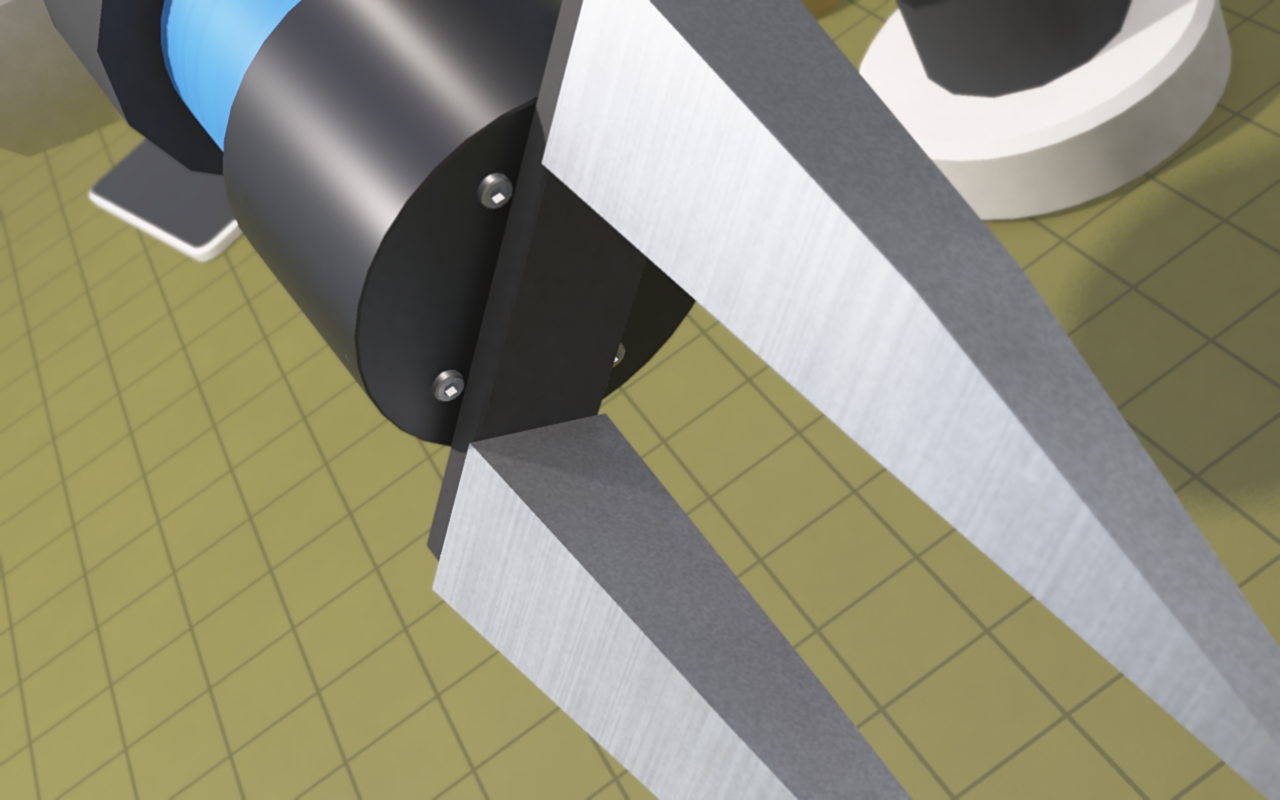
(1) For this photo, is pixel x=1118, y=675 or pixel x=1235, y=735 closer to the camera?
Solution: pixel x=1235, y=735
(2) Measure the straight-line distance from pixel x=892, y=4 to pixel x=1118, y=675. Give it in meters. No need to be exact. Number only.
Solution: 0.35
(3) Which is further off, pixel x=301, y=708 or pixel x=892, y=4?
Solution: pixel x=892, y=4
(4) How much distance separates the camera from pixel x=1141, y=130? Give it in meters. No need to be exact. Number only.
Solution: 0.52
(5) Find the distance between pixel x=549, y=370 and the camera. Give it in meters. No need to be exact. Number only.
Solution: 0.24
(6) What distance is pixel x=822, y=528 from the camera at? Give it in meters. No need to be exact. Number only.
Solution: 0.49
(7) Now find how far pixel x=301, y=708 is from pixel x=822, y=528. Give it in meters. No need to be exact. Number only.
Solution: 0.19
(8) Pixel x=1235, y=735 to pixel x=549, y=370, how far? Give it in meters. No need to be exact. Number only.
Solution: 0.12
